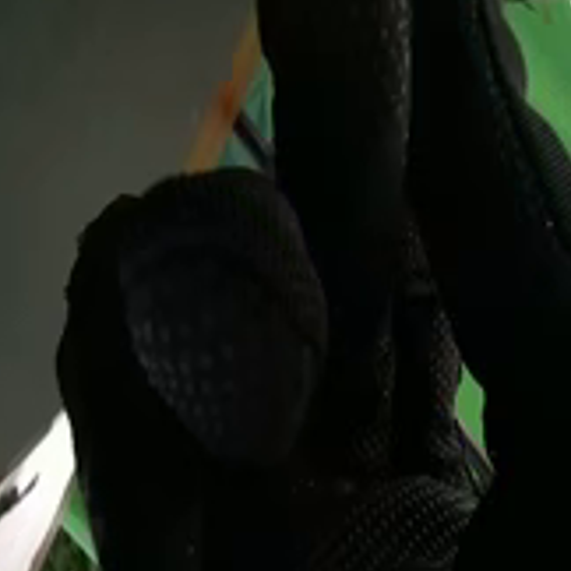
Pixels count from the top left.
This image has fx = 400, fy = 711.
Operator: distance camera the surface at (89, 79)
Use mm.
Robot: Depth: 152 mm.
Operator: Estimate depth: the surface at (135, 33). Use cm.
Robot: I'd estimate 16.7 cm.
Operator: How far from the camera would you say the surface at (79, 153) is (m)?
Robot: It's 0.164 m away.
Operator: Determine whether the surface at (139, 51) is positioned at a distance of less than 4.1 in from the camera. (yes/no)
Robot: no
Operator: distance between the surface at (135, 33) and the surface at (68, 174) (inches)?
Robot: Close to 1.7 in.
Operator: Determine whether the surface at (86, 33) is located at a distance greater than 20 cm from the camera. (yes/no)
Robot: no
